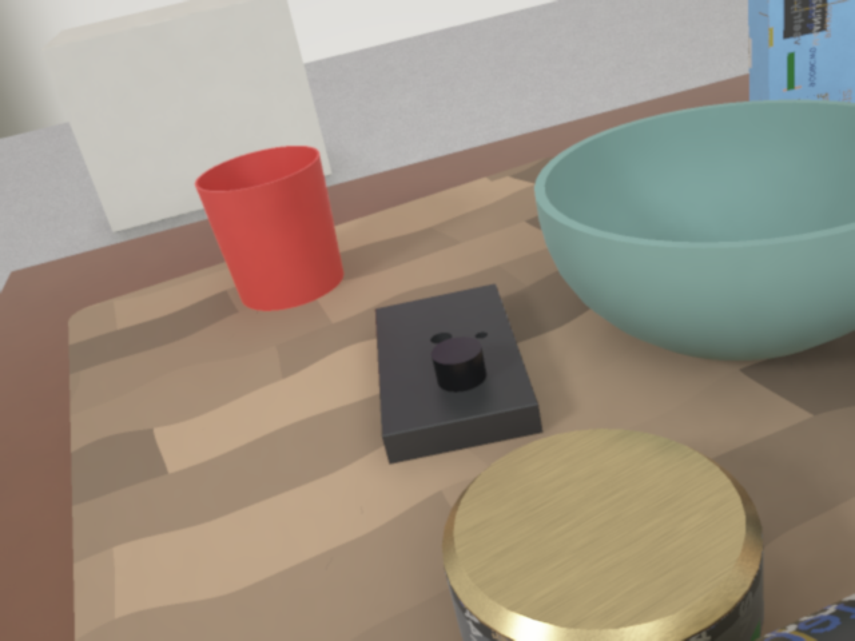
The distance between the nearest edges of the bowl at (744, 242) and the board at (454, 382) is 3.3 cm.
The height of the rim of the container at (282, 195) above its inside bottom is 6.8 cm.
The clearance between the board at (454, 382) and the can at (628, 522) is 4.5 cm.
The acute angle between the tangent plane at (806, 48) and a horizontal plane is 90°.
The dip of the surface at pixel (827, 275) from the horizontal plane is 83°.
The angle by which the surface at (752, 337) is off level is 60°.
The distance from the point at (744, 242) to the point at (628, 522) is 10.1 cm.
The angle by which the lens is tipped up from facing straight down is 62°.
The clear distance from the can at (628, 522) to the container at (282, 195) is 21.9 cm.
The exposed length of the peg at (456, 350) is 1.3 cm.
